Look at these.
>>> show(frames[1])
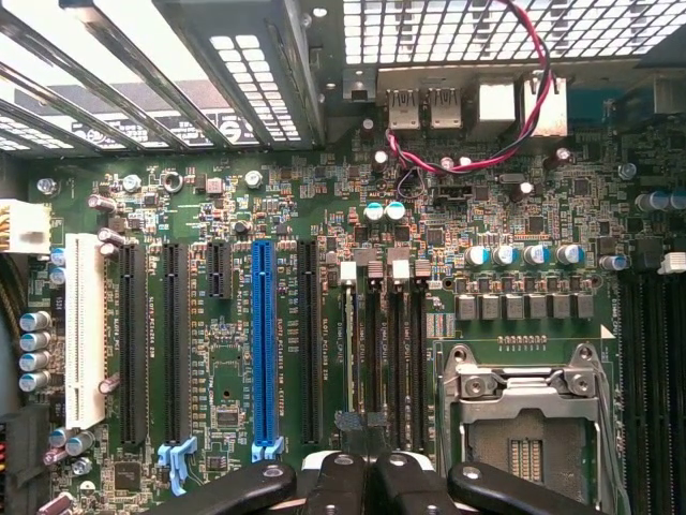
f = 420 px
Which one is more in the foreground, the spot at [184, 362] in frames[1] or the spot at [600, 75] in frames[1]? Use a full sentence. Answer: Looking at the spot at [184, 362] in frames[1] and the spot at [600, 75] in frames[1], what sits nearer the lens is the spot at [600, 75] in frames[1].
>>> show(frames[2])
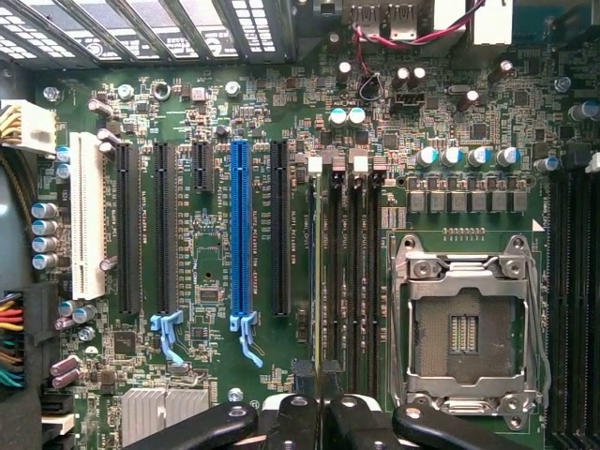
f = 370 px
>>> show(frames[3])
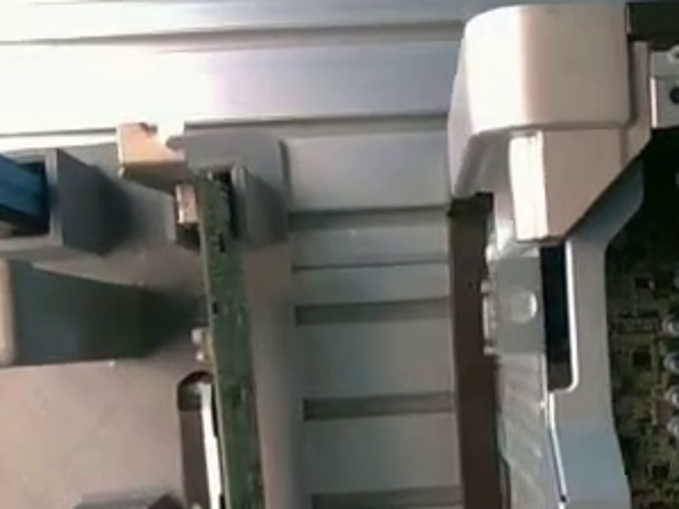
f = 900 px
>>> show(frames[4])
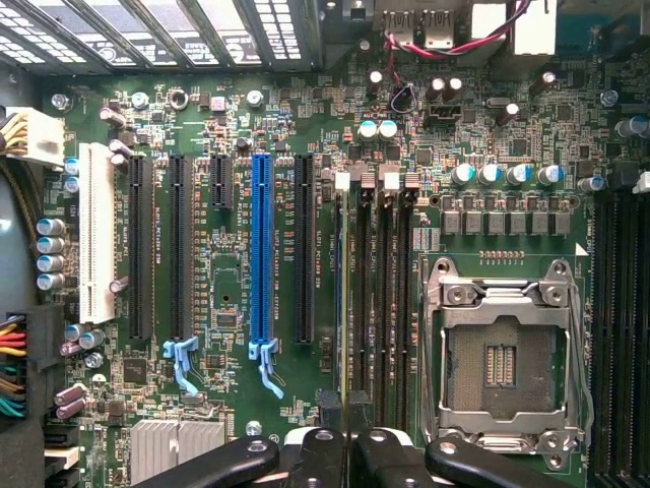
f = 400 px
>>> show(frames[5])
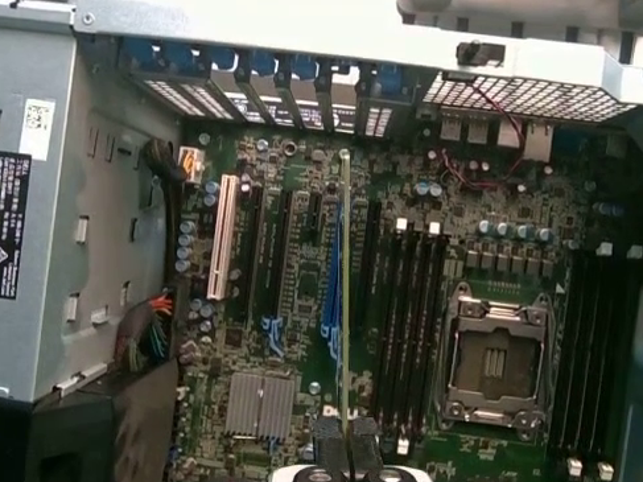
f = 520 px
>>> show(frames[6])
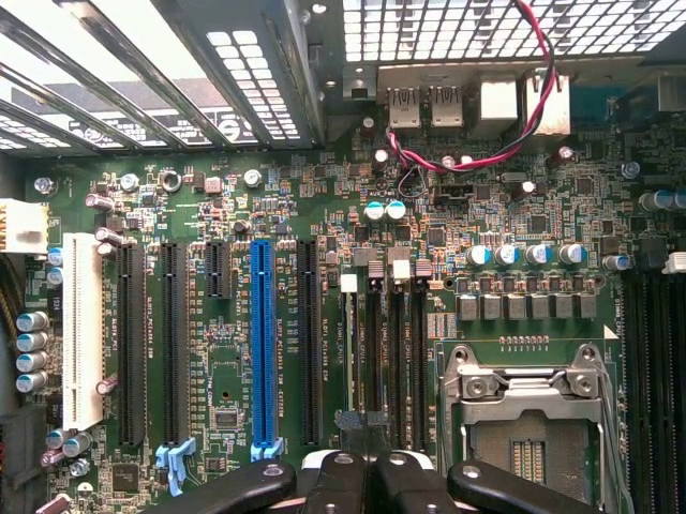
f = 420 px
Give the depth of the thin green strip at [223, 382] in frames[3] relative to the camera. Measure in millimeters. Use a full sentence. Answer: The camera's distance to the thin green strip at [223, 382] in frames[3] comes out to 307 millimetres.
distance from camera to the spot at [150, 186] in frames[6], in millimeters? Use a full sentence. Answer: The distance from the camera to the spot at [150, 186] in frames[6] is 198 millimetres.
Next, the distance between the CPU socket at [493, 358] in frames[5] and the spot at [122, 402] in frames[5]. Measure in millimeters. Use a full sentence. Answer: As the crow flies, the CPU socket at [493, 358] in frames[5] to the spot at [122, 402] in frames[5] is 239 millimetres.
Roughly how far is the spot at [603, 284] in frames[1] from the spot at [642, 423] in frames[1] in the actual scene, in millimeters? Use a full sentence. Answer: As the crow flies, the spot at [603, 284] in frames[1] to the spot at [642, 423] in frames[1] is 64 millimetres.
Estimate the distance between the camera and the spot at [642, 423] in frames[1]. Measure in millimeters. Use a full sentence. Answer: The spot at [642, 423] in frames[1] is at a depth of 185 millimetres.
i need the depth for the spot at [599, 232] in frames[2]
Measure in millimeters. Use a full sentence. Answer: Seen from the camera, the spot at [599, 232] in frames[2] lies at a depth of 187 millimetres.
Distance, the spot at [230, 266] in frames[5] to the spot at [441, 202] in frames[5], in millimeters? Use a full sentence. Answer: As the crow flies, the spot at [230, 266] in frames[5] to the spot at [441, 202] in frames[5] is 154 millimetres.
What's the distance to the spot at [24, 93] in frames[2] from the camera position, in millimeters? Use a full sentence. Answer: In camera coordinates, the spot at [24, 93] in frames[2] has a depth of 199 millimetres.
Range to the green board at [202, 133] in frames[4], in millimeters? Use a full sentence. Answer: The range from the camera to the green board at [202, 133] in frames[4] is 200 millimetres.
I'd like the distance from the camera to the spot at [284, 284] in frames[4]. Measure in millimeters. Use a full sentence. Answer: The z-distance from the camera to the spot at [284, 284] in frames[4] is 200 millimetres.
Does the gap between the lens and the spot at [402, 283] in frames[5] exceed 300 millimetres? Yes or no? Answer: Yes.
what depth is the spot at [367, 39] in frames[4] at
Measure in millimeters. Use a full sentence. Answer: The spot at [367, 39] in frames[4] lies at roughly 188 millimetres from the camera.
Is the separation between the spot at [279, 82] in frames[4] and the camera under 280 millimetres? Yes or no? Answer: Yes.
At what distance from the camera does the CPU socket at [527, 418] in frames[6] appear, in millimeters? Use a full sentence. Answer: The CPU socket at [527, 418] in frames[6] sits 185 millimetres from the camera.
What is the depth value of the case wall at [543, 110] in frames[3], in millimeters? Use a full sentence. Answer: The case wall at [543, 110] in frames[3] sits 213 millimetres from the camera.
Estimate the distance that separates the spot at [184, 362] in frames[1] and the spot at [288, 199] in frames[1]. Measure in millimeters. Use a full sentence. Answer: The actual distance between the spot at [184, 362] in frames[1] and the spot at [288, 199] in frames[1] is close to 90 millimetres.
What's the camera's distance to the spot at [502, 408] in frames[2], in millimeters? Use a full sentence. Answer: The spot at [502, 408] in frames[2] lies at roughly 189 millimetres from the camera.
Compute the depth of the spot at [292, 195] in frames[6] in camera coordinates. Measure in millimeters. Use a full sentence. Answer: The camera is separated from the spot at [292, 195] in frames[6] by 195 millimetres.
